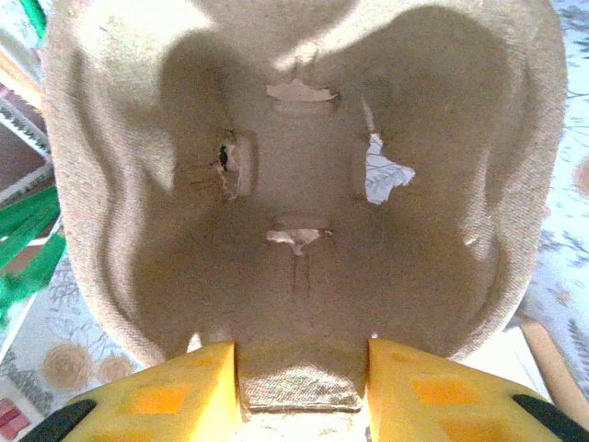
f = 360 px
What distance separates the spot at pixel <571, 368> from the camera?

Roughly 270 millimeters

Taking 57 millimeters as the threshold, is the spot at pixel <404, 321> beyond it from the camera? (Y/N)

Y

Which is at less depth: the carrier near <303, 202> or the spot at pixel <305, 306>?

The spot at pixel <305, 306>

